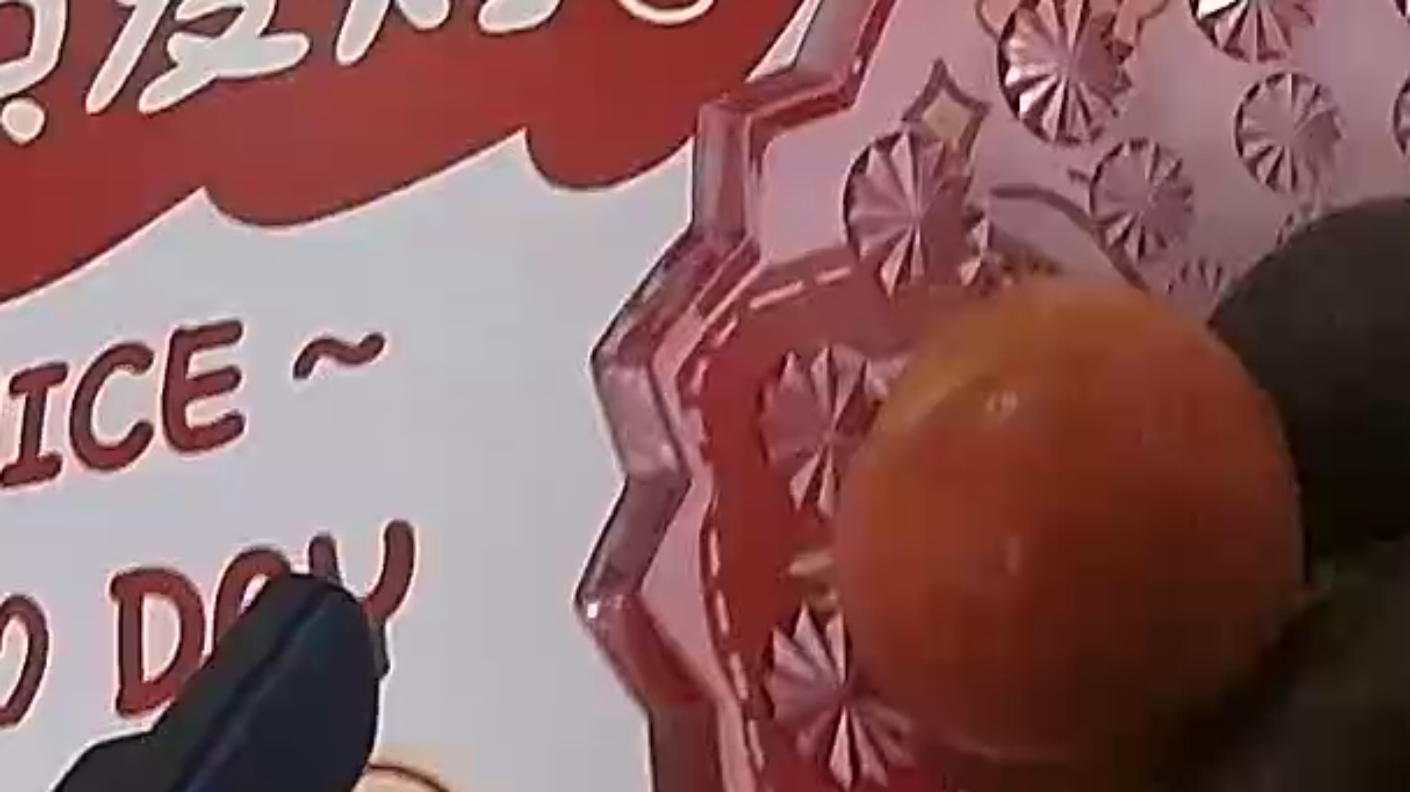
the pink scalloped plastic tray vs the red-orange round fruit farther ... pink scalloped plastic tray
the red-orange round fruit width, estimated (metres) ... 0.063
